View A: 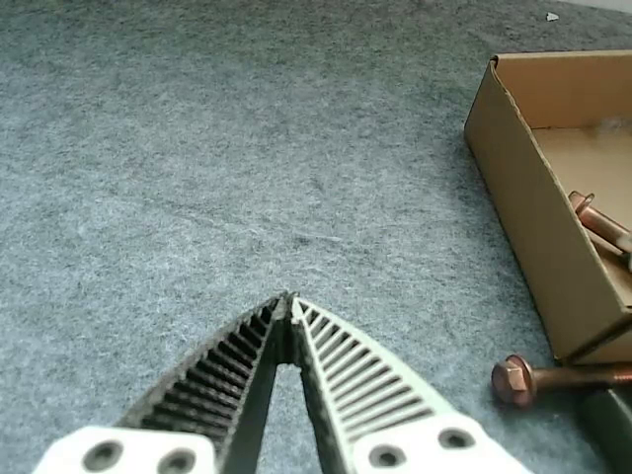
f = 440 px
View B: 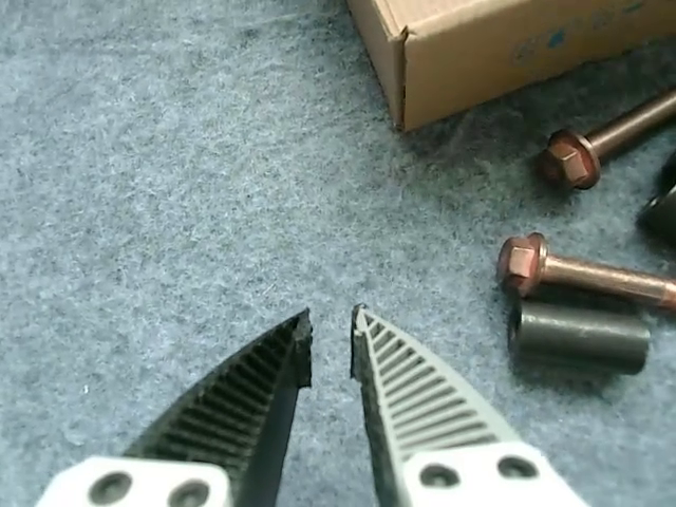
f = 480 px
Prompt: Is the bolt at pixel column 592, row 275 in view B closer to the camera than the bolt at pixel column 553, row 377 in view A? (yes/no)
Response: yes

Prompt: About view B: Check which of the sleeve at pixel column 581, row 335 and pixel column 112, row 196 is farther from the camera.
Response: pixel column 112, row 196

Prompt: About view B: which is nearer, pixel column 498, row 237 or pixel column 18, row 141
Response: pixel column 498, row 237

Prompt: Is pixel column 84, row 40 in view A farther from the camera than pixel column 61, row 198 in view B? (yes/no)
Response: yes

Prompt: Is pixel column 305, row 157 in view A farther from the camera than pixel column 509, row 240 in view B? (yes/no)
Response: yes

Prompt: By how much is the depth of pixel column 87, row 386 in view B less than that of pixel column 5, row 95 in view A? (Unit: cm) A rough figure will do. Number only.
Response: 12

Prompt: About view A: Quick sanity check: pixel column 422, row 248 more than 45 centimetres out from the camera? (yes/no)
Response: no

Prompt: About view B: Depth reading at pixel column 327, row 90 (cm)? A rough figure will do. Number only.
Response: 18

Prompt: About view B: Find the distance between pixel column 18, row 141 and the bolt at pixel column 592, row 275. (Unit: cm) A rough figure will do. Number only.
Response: 22

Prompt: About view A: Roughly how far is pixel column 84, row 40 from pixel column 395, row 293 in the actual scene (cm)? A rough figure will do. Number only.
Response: 29

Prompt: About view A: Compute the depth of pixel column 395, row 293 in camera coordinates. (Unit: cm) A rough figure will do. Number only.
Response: 21

